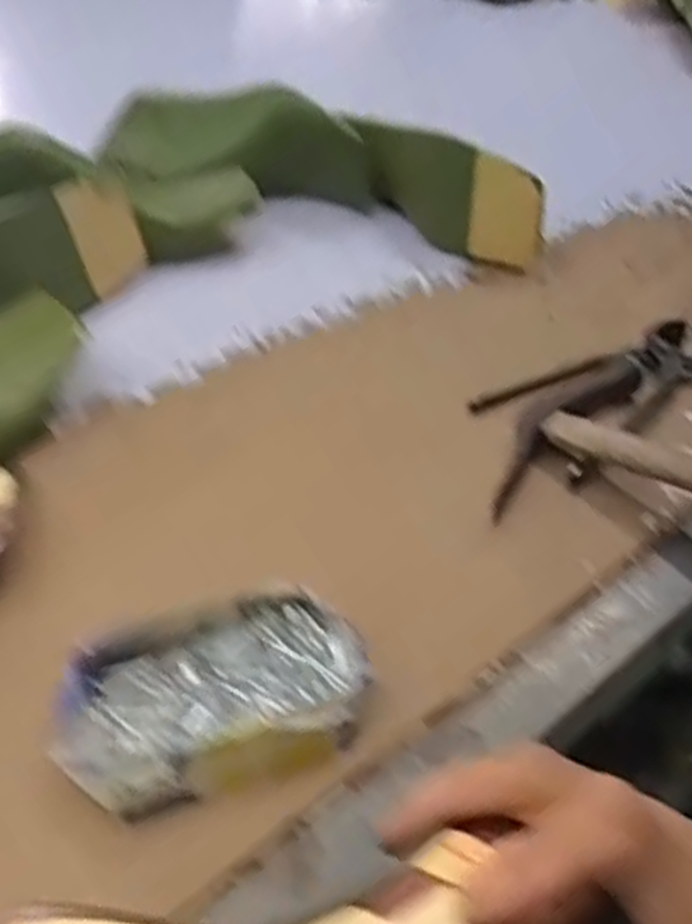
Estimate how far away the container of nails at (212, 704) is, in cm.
42.4
